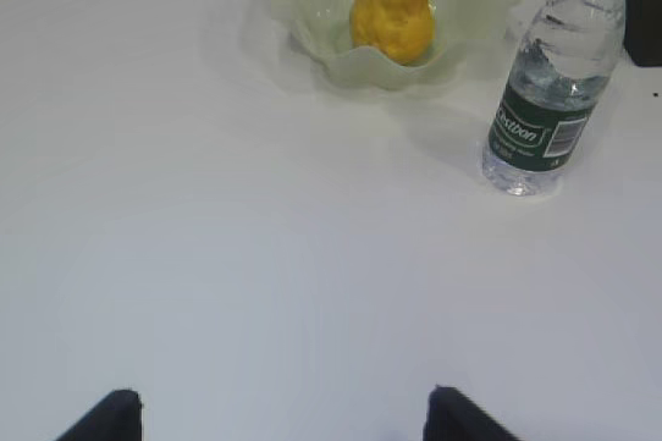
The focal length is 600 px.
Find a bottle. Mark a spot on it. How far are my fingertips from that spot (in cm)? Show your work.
Where the fingertips would meet: at (282, 432), depth ≈ 12.0 cm
Bottle: at (571, 45), depth ≈ 35.3 cm
Ahead = object depth − fingertip depth = 35.3 − 12.0 = 23.3 cm
Right of the fingertips ≈ 17.2 cm
Down from the fingertips ≈ -16.5 cm
Straight-line distance = √(ahead² + right² + down²) = √(23.3² + 17.2² + (-16.5)²) = 33.3 cm
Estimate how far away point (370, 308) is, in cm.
38.5
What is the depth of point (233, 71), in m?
0.533
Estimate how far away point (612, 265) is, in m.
0.402
